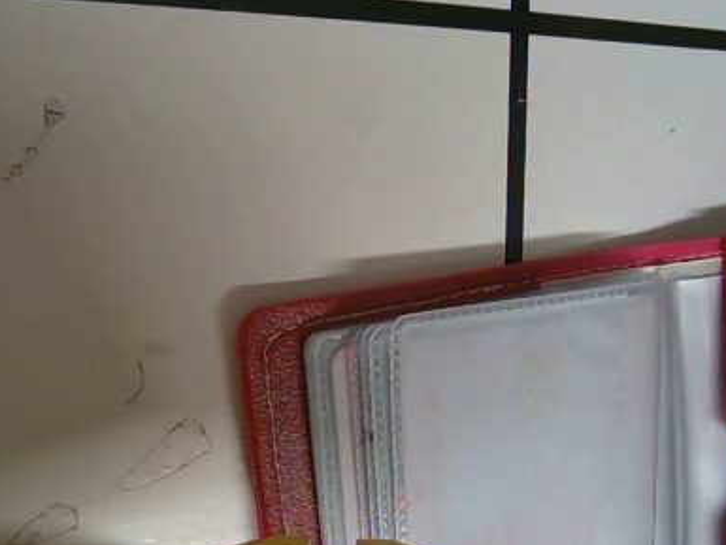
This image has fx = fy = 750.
How far does the spot at (x=329, y=287) lie from the point of view of this shot? No need to be exact.
125mm

between the spot at (x=719, y=114) and the spot at (x=325, y=487) which is further from camera
The spot at (x=719, y=114)

quick check: the spot at (x=129, y=472) or the spot at (x=555, y=227) closer to cam?
The spot at (x=129, y=472)

For the log: distance between the spot at (x=325, y=487) and the spot at (x=555, y=227)? No need to be exact.
65mm

What's the range from the camera to the spot at (x=195, y=421)? No need to be exact.
117mm

depth of the spot at (x=368, y=412)
No need to be exact.
122mm

